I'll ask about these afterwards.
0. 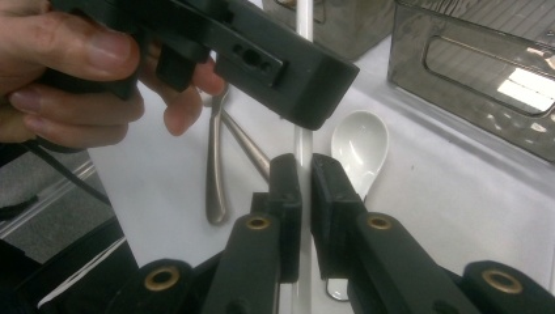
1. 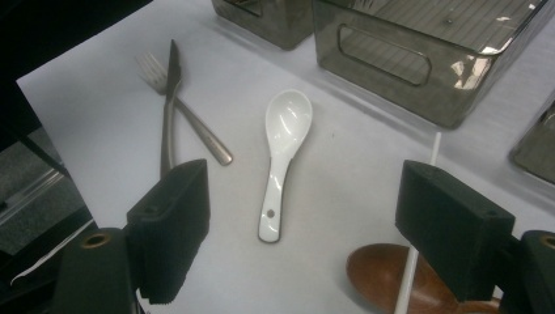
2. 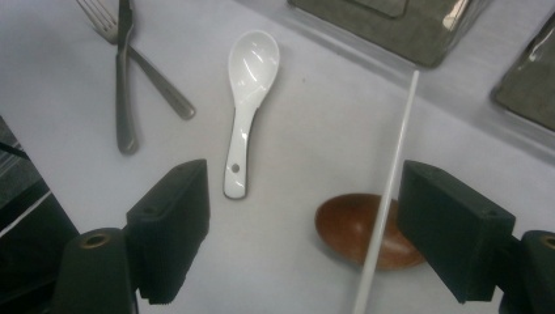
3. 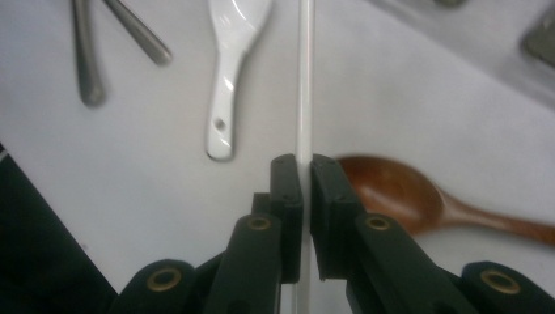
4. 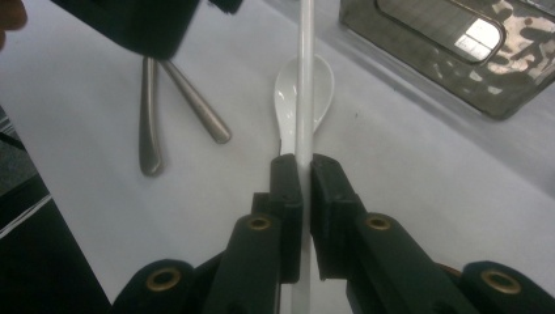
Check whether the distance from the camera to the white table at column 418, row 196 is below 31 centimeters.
yes

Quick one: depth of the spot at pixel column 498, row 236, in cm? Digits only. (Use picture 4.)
16.6

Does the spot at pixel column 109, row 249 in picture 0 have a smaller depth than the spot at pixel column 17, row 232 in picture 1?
yes

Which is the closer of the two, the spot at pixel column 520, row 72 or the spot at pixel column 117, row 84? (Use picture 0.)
spot at pixel column 117, row 84

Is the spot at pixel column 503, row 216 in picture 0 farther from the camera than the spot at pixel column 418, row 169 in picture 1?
yes

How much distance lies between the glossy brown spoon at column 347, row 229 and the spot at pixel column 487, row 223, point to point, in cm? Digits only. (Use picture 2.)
10.2

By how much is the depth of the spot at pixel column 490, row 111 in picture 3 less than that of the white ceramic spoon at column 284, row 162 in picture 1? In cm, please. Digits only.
7.2

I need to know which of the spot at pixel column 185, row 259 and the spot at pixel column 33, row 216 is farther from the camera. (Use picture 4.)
spot at pixel column 33, row 216

